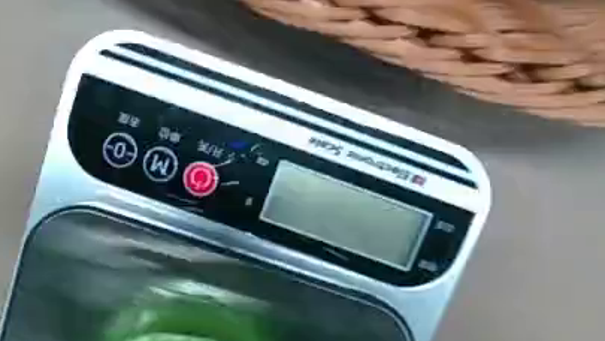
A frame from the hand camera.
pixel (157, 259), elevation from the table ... 2 centimeters
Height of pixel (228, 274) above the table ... 2 centimeters
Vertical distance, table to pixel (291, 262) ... 2 centimeters
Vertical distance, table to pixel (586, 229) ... 0 centimeters
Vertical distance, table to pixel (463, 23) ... 6 centimeters
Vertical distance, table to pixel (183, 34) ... 0 centimeters
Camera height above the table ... 21 centimeters
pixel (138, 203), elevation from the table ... 2 centimeters
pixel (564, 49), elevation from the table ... 6 centimeters
